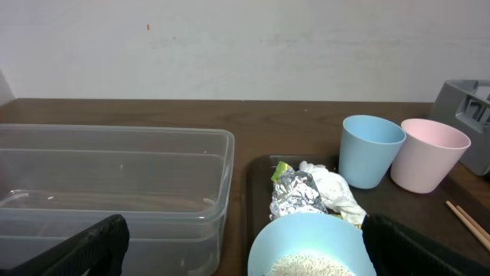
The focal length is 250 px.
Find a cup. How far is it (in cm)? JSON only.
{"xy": [431, 133], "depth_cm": 34.2}
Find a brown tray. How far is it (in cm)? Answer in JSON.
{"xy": [421, 211], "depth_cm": 31.4}
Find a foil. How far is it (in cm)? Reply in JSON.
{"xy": [296, 198], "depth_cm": 29.3}
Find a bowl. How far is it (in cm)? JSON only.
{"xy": [303, 232], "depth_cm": 24.8}
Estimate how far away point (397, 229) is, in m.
0.076
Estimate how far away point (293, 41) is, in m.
0.551
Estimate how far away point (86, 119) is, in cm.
52.2
